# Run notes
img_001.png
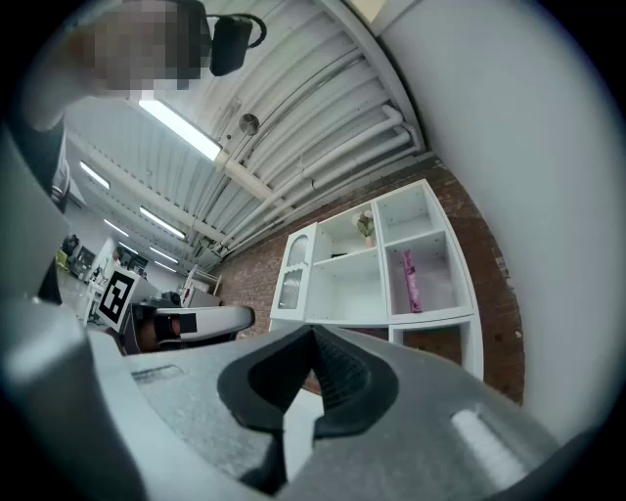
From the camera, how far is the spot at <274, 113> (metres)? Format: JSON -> {"estimate_m": 1.26}
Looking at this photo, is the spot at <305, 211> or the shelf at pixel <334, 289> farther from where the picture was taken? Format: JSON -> {"estimate": "spot at <305, 211>"}
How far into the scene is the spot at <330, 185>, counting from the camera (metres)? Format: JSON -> {"estimate_m": 1.52}
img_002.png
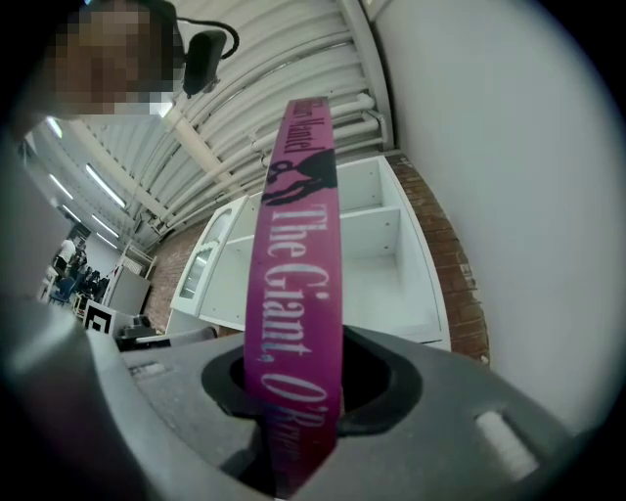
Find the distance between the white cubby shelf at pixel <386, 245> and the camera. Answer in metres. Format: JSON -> {"estimate_m": 0.52}
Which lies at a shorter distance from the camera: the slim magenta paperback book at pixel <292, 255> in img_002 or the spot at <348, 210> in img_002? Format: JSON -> {"estimate": "slim magenta paperback book at pixel <292, 255> in img_002"}
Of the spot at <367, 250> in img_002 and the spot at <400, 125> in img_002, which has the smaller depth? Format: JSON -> {"estimate": "spot at <367, 250> in img_002"}
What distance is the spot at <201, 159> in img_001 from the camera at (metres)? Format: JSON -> {"estimate_m": 1.78}
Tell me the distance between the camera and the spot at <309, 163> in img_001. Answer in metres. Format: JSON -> {"estimate_m": 1.66}
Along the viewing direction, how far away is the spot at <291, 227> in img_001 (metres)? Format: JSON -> {"estimate_m": 2.08}
